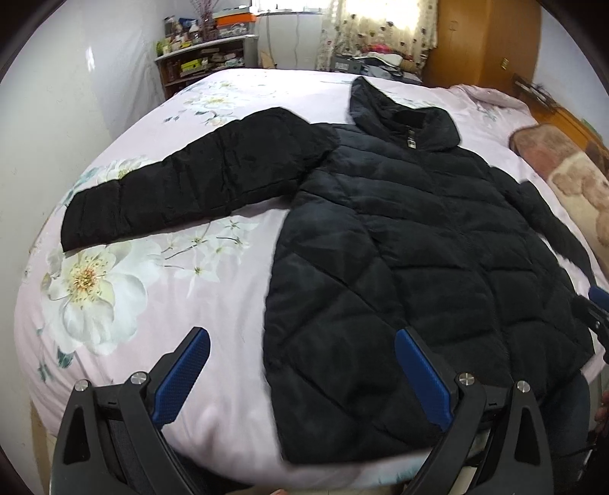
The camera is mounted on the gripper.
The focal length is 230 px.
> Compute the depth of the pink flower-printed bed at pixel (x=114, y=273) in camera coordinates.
204 mm.
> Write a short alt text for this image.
A puffer jacket spread out on a flower-patterned bed, with gripper jaws in the foreground.
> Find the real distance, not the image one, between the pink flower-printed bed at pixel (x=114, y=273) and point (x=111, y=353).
94 mm.
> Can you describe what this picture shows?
A dark quilted jacket is laid out on a pale floral bed in a room with a shelf, a patterned curtain and wooden furniture, with blue-padded gripper fingers at the bottom.
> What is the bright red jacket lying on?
The jacket is black, not red, and it is lying on a bed with a floral cover.
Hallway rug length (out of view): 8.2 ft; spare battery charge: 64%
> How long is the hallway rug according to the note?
8.2 ft
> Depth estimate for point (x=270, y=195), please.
266 mm.
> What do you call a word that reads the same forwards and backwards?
A palindrome
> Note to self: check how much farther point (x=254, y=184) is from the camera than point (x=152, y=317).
77 mm.
